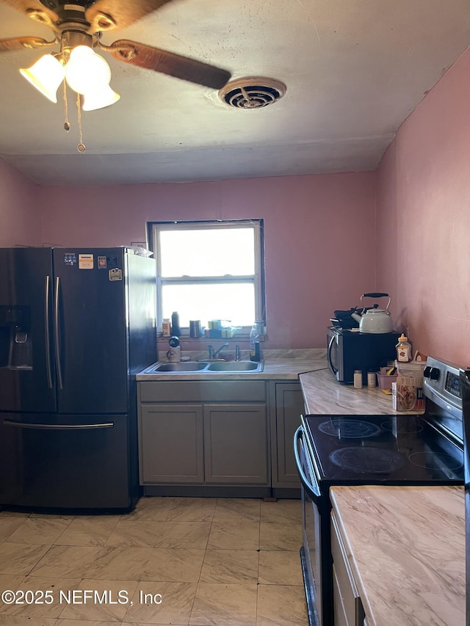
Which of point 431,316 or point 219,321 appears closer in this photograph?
point 431,316

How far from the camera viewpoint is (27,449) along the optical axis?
270cm

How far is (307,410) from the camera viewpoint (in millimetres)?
2006

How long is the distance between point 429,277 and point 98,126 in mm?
2068

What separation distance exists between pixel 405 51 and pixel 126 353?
7.17 feet

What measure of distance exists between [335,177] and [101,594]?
10.2 ft

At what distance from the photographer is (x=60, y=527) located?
8.44 feet

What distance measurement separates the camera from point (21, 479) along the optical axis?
8.90 feet

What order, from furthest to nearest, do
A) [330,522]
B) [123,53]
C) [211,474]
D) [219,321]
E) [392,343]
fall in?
[219,321] > [211,474] > [392,343] > [123,53] > [330,522]

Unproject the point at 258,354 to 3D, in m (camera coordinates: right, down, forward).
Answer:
(0.18, 0.33, 3.22)

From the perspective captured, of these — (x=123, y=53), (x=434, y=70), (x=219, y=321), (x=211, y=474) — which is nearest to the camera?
(x=123, y=53)

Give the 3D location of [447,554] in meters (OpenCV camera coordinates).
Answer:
(0.46, 0.52, 0.89)

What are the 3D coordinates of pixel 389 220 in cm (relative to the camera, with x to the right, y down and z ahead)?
(105, -63, 281)

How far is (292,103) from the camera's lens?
220 centimetres

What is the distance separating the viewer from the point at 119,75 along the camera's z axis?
6.24ft

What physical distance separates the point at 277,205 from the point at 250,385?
1484 mm

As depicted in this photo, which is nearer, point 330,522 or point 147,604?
point 330,522

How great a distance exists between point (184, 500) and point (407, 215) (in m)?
2.36

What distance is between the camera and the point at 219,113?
2328mm

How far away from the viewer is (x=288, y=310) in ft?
11.0

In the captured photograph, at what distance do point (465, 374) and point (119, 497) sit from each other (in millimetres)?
2567

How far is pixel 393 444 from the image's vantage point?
150 centimetres

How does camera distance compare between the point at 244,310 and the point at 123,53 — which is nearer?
the point at 123,53
